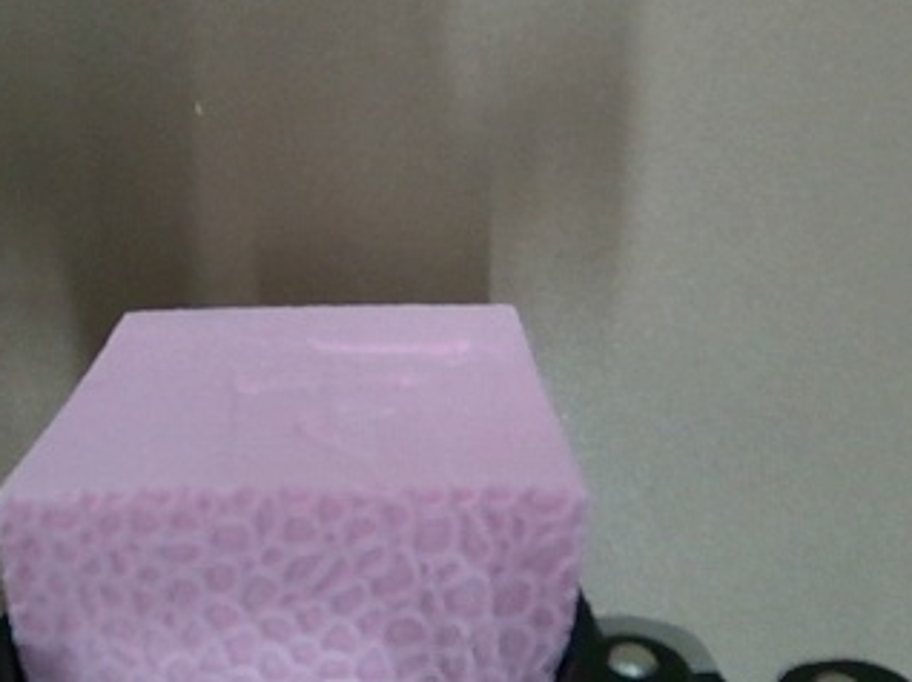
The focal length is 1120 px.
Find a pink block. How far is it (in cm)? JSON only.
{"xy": [291, 531], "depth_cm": 11.2}
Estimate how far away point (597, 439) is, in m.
0.191
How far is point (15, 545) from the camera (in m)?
0.112
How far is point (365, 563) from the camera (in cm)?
11.3
